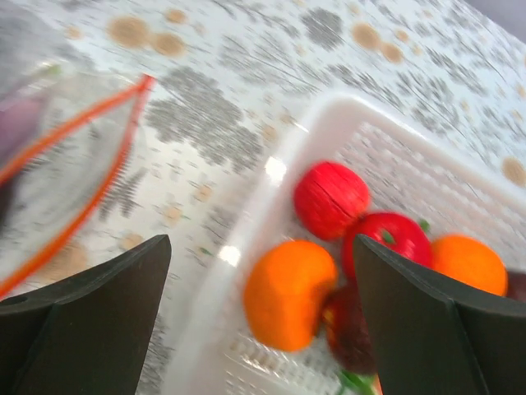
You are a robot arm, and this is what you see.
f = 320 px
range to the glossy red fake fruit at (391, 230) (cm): 26.1
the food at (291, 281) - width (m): 0.059
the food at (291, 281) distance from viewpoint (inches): 9.5
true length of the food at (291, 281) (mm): 85
